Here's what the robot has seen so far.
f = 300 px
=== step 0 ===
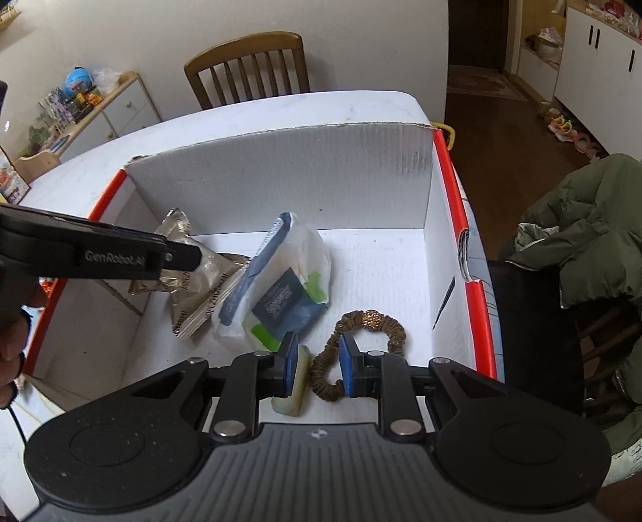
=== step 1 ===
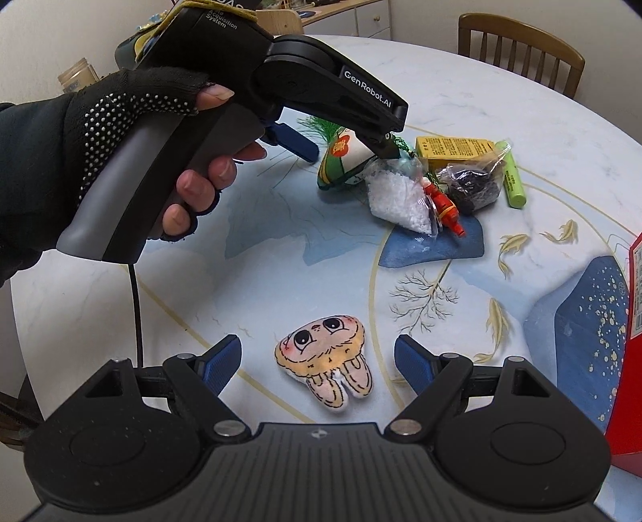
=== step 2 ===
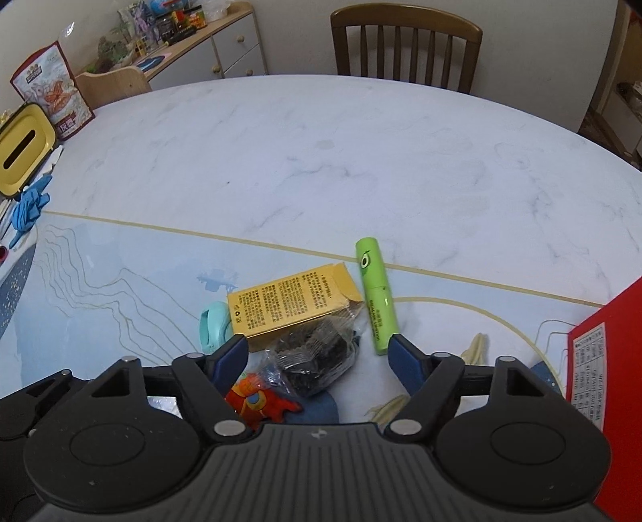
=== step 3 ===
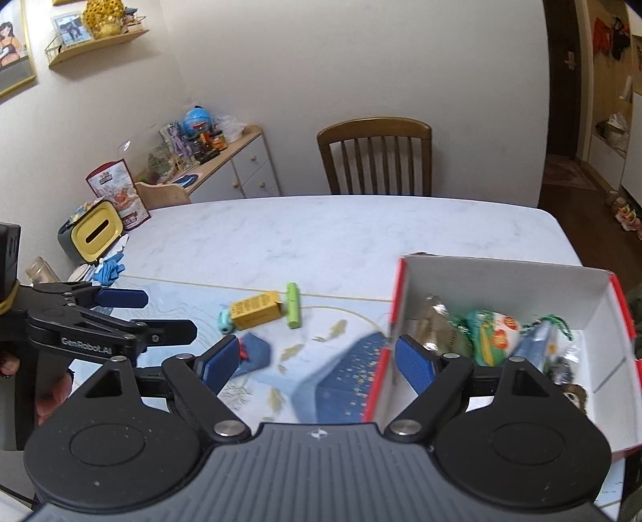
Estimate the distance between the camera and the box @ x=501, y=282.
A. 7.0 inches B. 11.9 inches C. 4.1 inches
B
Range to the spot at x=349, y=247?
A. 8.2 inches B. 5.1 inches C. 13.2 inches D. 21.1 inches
D
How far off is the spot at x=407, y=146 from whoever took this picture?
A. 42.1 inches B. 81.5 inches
A
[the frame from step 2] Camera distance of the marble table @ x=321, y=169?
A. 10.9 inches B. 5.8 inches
A
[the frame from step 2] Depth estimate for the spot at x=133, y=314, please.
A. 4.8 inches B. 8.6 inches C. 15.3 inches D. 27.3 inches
B
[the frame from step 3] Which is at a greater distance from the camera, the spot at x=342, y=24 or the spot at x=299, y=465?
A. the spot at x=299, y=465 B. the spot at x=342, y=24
B
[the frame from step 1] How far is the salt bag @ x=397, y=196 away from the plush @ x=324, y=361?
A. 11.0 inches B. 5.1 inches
B
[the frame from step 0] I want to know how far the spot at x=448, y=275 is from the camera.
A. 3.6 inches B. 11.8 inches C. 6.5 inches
C
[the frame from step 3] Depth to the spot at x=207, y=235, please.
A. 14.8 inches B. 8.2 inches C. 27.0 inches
C
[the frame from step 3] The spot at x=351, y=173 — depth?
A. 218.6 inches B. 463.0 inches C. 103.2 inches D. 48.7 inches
D
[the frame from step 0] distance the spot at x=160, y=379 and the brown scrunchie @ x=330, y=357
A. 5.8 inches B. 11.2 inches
A
